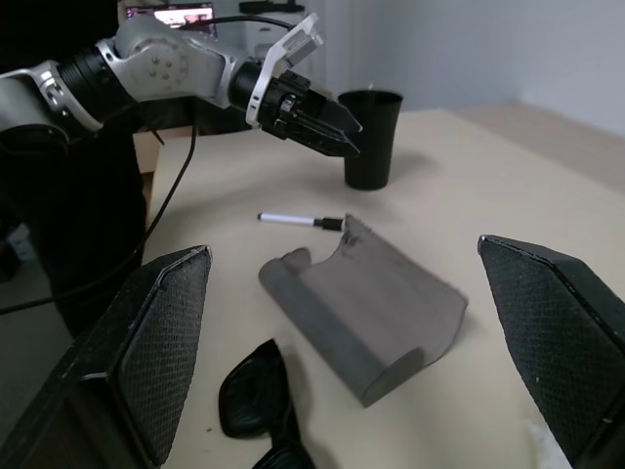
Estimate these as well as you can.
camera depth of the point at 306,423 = 25.2 centimeters
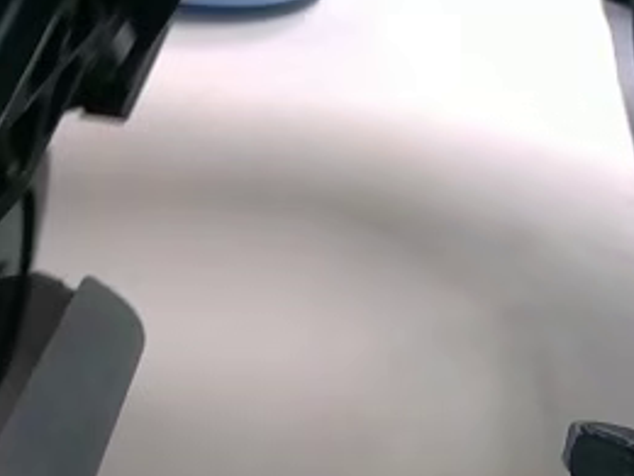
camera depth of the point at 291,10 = 51.2 centimeters
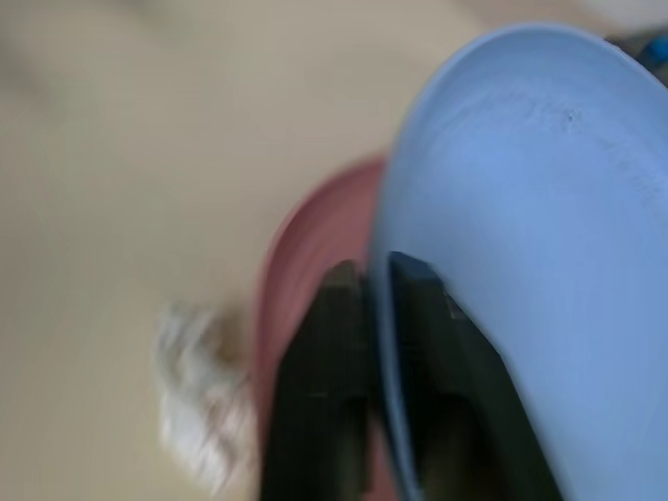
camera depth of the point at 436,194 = 12.2 centimeters
